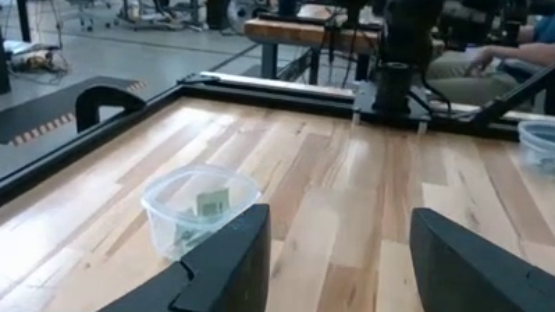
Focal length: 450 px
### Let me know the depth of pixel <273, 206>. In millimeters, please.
About 478 mm.

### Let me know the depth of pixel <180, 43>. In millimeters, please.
About 4567 mm.

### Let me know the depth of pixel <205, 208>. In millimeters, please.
About 373 mm.

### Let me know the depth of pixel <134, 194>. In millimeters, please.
About 486 mm.

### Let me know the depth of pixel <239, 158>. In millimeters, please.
About 588 mm.

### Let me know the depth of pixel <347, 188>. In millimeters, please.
About 523 mm.

